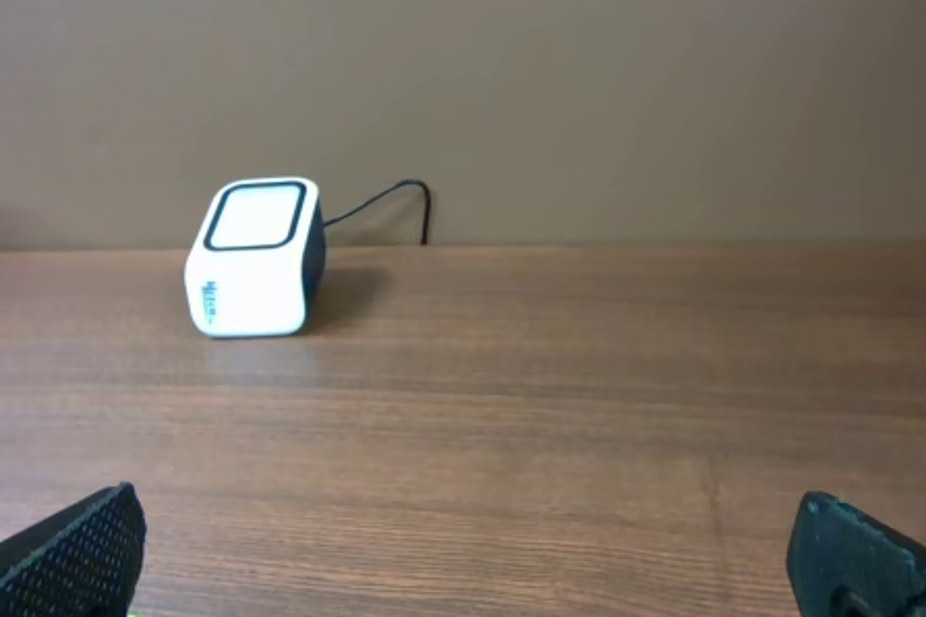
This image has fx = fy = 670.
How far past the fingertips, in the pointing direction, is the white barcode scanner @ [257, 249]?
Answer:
About 0.385 meters along the axis.
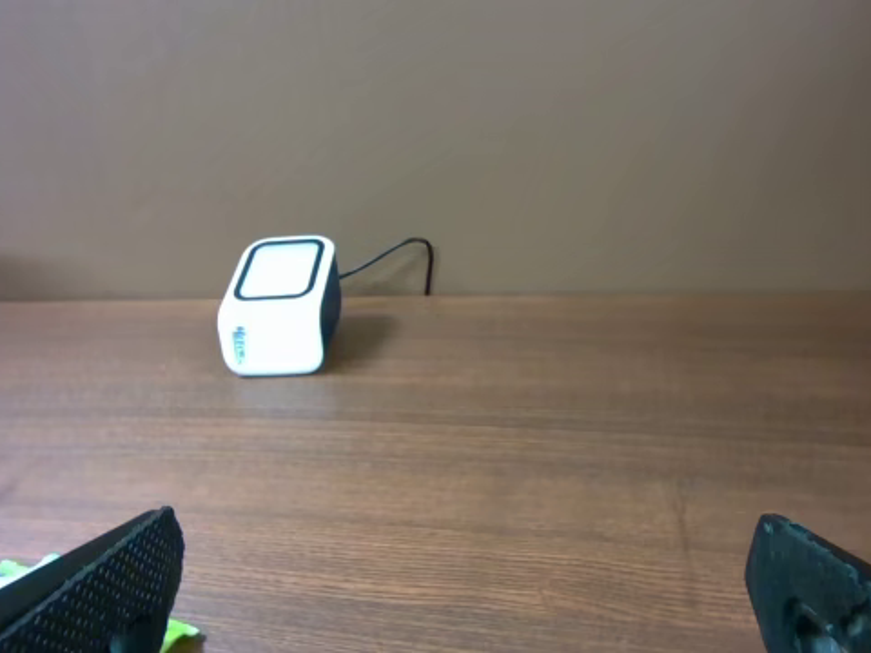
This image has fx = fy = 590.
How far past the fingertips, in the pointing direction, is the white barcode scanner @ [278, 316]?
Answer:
About 0.370 meters along the axis.
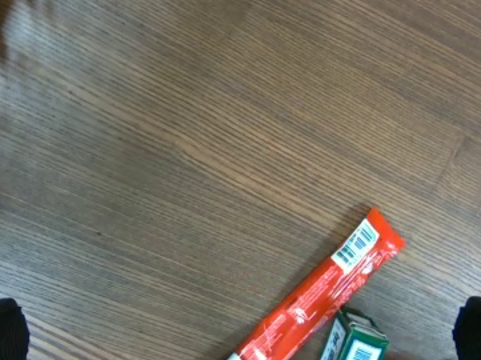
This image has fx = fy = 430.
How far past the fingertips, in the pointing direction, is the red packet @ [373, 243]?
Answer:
About 0.152 meters along the axis.
